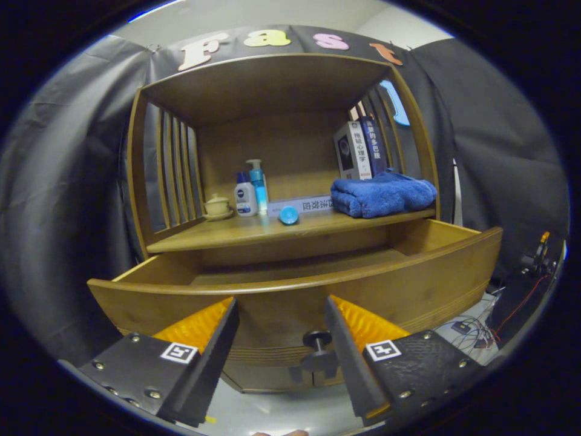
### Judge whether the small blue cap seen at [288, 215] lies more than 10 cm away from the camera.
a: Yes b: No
a: Yes

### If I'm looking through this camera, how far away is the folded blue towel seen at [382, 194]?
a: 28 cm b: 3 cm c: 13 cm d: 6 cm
a: 28 cm

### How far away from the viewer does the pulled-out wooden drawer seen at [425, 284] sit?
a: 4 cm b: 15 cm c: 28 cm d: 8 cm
b: 15 cm

